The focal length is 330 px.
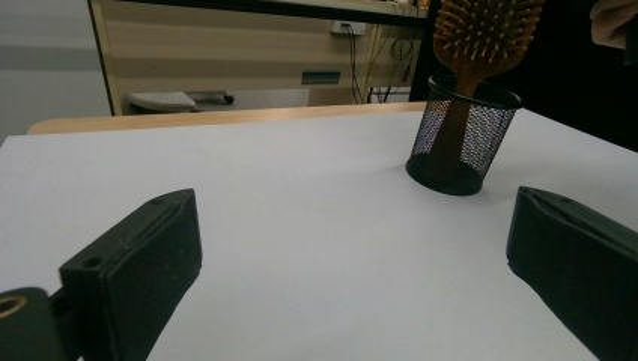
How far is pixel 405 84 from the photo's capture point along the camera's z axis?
1.830m

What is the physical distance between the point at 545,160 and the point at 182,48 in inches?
49.96

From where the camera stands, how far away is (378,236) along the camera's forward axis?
0.844 ft

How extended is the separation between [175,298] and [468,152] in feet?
0.968

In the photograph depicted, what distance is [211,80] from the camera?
4.570 feet

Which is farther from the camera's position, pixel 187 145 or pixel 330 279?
pixel 187 145

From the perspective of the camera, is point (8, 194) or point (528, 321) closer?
point (528, 321)

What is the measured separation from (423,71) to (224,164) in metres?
1.405

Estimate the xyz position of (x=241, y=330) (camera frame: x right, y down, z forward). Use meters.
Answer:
(-0.042, 0.081, 0.176)

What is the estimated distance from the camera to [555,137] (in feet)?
1.737

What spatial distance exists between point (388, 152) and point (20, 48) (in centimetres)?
123.8

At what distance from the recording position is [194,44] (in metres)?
1.271

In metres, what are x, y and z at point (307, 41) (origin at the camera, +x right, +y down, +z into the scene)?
(-0.052, -0.625, 1.461)

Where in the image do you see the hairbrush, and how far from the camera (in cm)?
(486, 30), 28.7 cm

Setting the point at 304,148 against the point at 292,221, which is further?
the point at 304,148

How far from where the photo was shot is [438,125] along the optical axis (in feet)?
1.025

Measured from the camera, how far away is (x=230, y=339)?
171 millimetres

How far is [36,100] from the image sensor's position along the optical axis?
3.556 ft
